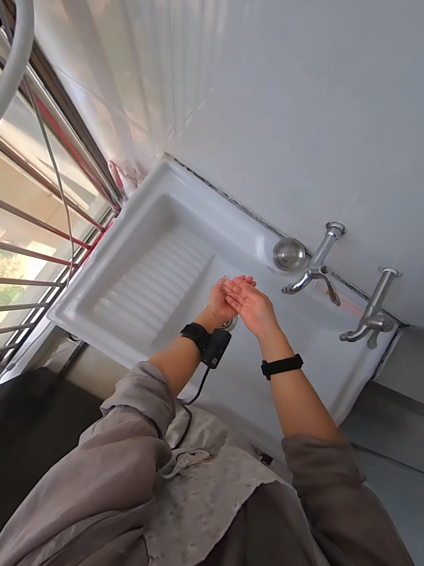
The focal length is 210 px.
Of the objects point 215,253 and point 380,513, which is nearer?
point 380,513

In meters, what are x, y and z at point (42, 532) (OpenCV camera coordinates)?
(-0.110, 0.162, 0.137)

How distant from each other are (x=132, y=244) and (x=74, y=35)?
1.602 feet

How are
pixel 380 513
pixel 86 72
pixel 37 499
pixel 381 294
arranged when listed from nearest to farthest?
1. pixel 37 499
2. pixel 380 513
3. pixel 381 294
4. pixel 86 72

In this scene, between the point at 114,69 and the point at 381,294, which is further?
the point at 114,69

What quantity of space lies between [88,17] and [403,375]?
1236mm

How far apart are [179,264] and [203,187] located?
9.57 inches

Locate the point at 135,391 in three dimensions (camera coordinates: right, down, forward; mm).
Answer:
(-104, 148, 287)

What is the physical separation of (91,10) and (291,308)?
91.8 centimetres

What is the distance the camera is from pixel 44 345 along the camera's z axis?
3.704 ft

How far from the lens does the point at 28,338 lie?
1.039 m

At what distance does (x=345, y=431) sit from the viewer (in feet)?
2.657

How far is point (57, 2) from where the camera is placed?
0.434m

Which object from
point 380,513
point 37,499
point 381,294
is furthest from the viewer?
point 381,294

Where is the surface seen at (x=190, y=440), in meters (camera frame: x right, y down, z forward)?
(-0.040, 0.296, 0.396)

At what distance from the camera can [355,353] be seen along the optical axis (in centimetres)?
59.5

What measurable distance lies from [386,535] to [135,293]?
2.022 feet

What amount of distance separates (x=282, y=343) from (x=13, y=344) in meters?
1.263

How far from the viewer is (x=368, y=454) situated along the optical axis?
0.622m

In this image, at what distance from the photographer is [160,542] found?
6.83 inches

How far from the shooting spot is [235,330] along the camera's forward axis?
74.7 centimetres

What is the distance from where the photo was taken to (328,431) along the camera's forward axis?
327mm

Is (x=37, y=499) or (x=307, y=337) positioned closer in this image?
(x=37, y=499)
